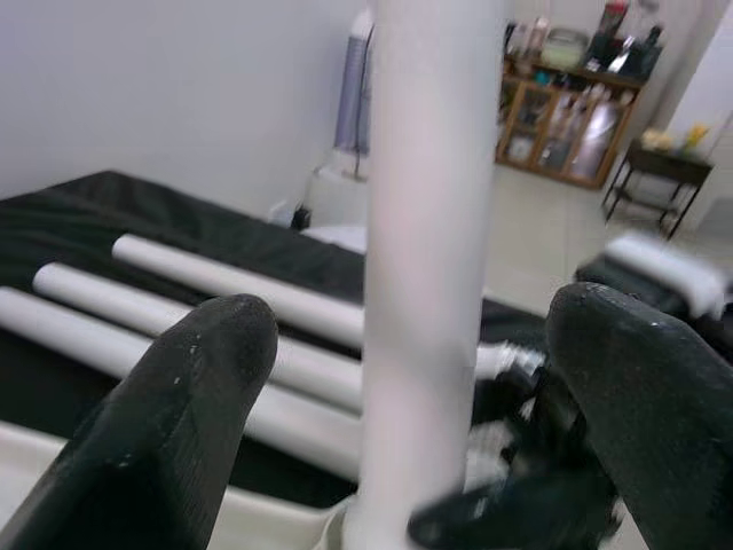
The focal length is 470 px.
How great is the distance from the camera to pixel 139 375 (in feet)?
0.221

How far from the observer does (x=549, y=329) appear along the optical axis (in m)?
0.105

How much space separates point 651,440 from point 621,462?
0.011 metres

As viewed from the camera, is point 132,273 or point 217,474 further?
point 132,273

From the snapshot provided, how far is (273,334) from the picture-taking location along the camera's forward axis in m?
0.105

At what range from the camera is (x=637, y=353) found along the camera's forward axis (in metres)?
0.075

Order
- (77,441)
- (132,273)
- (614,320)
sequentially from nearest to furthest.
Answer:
1. (77,441)
2. (614,320)
3. (132,273)

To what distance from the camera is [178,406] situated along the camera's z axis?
6.1 cm

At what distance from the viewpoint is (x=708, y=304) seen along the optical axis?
0.160 meters

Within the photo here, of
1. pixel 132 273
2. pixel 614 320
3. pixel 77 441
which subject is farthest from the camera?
pixel 132 273

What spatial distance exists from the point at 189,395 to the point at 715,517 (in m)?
0.071

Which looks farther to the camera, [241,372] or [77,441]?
[241,372]

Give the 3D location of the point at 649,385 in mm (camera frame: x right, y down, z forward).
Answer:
(42, 17, 71)

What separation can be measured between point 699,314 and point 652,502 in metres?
0.114

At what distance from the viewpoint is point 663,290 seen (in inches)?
6.47

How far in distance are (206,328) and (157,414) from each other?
0.021 m

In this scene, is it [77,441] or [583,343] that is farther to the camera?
[583,343]

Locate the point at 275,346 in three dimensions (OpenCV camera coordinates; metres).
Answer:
(-0.022, 0.016, 0.107)

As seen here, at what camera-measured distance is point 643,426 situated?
7.3cm

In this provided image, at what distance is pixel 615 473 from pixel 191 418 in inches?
2.85

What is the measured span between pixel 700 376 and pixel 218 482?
0.075 m

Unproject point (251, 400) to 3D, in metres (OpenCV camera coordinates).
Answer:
(-0.024, 0.025, 0.094)

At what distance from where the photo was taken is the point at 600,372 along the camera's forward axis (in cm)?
8.4
